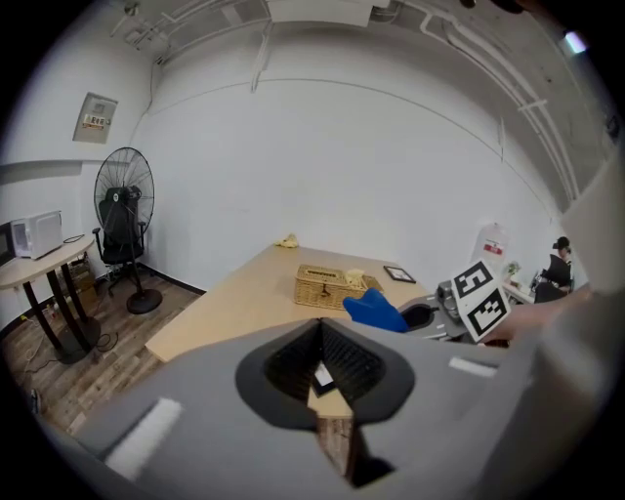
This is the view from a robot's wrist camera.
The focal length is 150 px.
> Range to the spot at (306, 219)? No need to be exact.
In camera coordinates, the spot at (306, 219) has a depth of 109 centimetres.
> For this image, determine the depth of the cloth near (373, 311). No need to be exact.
From the viewpoint of this photo, the cloth near (373, 311) is 21 centimetres away.
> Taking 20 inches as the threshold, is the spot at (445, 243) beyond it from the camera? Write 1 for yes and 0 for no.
1
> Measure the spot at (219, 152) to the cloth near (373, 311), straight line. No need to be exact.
The spot at (219, 152) and the cloth near (373, 311) are 153 centimetres apart.
